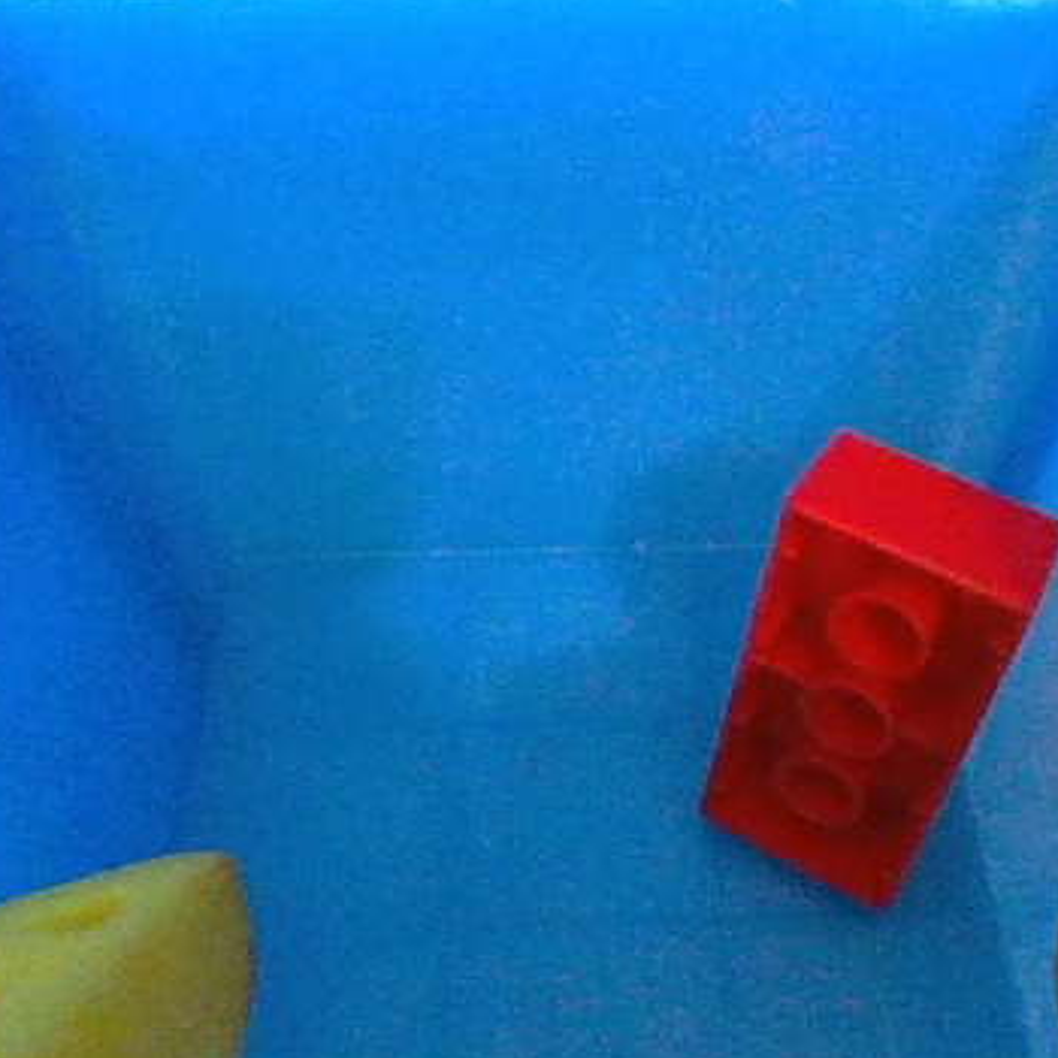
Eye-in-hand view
- the red lego at (908, 572) grasp width: 29 mm
